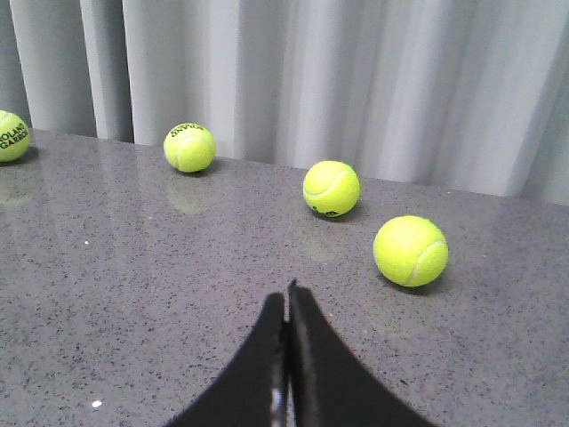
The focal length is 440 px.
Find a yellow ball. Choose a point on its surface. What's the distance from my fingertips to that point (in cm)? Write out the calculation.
Where the fingertips would meet: at (292, 323), depth ≈ 11.7 cm
Yellow ball: at (410, 245), depth ≈ 39.1 cm
Forward = object depth - fingertip depth = 39.1 - 11.7 = 27.4 cm
Right of the fingertips ≈ 11.2 cm
Down from the fingertips ≈ 0.5 cm
Straight-line distance = √(forward² + right² + down²) = √(27.4² + 11.2² + 0.5²) = 29.6 cm
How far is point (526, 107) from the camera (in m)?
0.569
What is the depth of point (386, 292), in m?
0.412
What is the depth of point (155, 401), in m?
0.295
